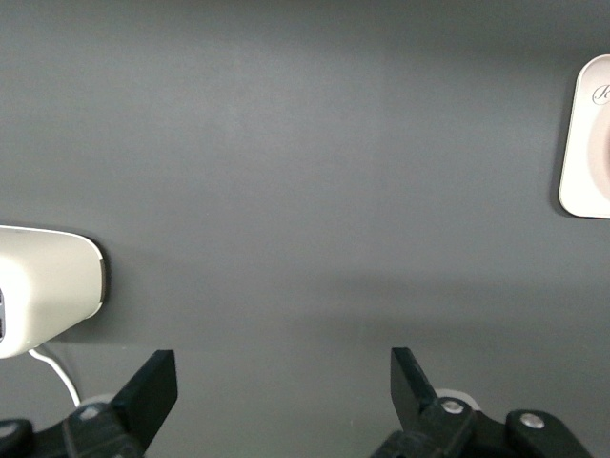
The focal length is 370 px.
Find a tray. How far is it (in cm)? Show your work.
Position in the image: (581, 153)
Opposite edges: (583, 67), (583, 217)
Apparent span = 217 − 67 = 150 px
Physical span ≈ 20.8 cm
Distance from the camera = focal length × physical span / apparent span = 370 × 20.8 / 150 = 51.3 cm
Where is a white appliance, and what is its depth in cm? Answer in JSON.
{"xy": [44, 297], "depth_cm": 44.4}
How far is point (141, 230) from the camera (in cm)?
56.4
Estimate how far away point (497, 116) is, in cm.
52.2
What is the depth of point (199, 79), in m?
0.528
